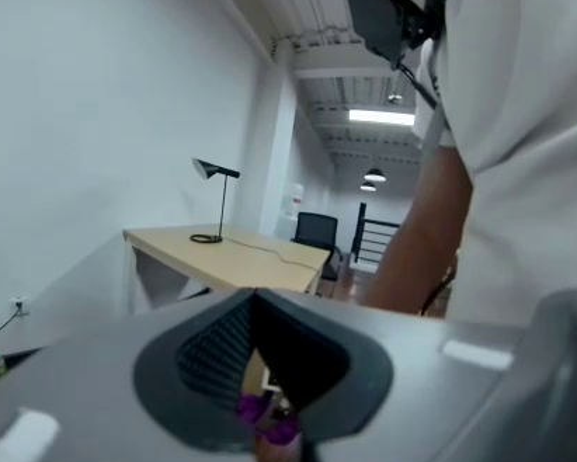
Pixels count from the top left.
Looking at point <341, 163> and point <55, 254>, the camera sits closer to point <55, 254>.
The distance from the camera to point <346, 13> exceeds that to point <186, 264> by 1.8 ft.
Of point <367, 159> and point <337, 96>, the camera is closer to point <337, 96>.
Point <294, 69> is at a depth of 6.5 ft.
